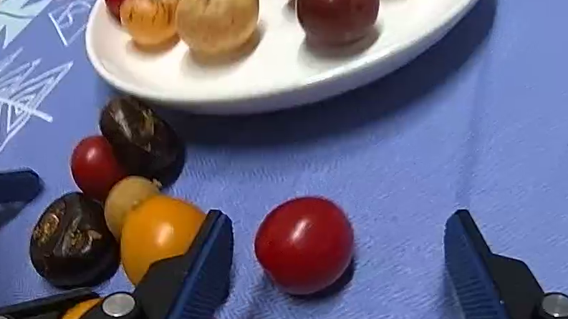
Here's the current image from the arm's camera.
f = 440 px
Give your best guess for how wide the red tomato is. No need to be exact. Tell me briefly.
I'd put it at 3 cm.

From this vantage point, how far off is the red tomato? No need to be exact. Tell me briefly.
The camera is 13 cm from the red tomato.

